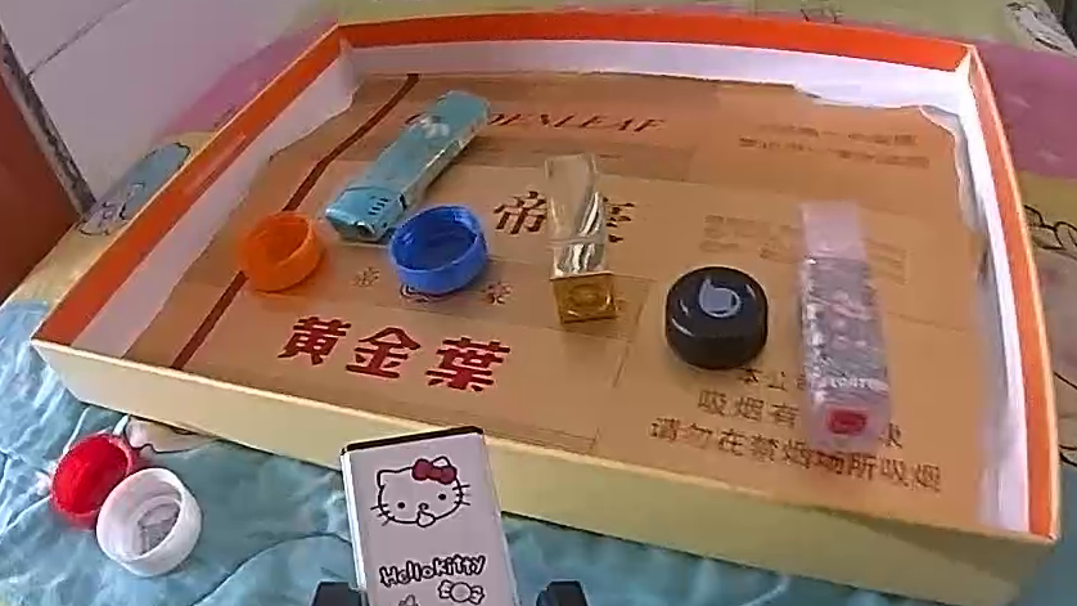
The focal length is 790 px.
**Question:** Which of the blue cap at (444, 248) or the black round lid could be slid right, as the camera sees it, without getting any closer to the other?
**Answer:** the black round lid

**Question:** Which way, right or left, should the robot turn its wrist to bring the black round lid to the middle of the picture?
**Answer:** right

